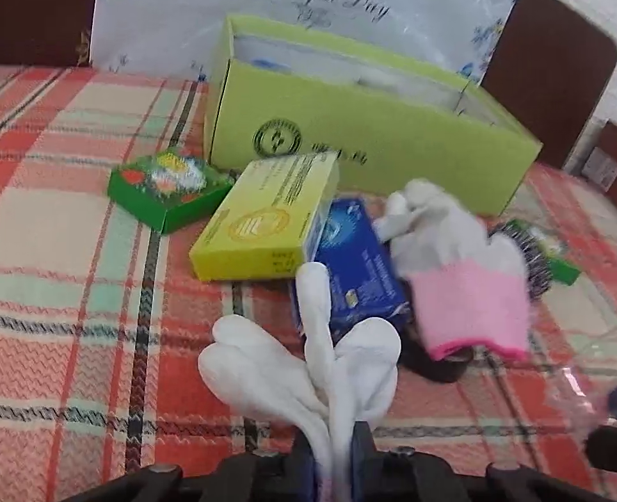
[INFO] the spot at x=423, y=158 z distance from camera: 0.374 metres
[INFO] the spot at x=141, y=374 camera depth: 0.199 metres
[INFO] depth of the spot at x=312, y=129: 0.341 metres
